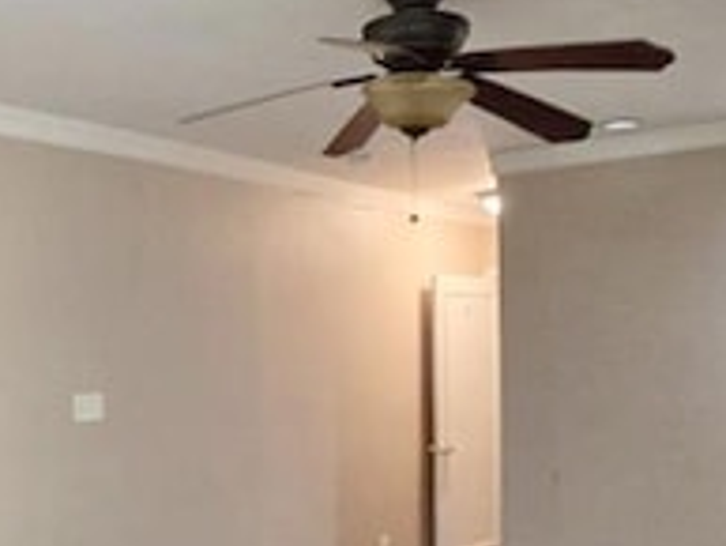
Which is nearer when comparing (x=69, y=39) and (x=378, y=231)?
(x=69, y=39)

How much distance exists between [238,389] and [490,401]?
7.29 ft

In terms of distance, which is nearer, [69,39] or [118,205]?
[69,39]

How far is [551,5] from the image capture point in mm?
3275

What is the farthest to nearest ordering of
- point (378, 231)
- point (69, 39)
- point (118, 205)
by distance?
point (378, 231), point (118, 205), point (69, 39)

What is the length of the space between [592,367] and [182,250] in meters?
1.89

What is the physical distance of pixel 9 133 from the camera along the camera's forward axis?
4.34m

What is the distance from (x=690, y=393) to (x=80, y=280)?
2569 millimetres

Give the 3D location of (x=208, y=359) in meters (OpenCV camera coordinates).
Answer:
(-0.75, 0.41, 5.34)

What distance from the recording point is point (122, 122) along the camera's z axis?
4.65 metres

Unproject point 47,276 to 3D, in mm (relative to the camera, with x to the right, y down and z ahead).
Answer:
(-1305, 11, 4505)

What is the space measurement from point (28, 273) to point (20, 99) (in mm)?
704

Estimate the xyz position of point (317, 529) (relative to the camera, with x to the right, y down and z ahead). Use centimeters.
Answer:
(-26, 136, 600)

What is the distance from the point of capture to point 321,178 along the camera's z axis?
237 inches

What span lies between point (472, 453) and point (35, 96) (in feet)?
12.7

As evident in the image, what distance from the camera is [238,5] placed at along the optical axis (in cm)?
315

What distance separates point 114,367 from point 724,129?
2660 millimetres

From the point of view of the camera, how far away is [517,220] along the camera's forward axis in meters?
5.44

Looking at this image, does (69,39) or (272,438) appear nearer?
(69,39)

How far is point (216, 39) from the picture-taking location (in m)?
3.46

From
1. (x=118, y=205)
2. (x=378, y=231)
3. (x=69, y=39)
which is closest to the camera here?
(x=69, y=39)

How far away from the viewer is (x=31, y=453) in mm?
4392

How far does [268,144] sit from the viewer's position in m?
5.21
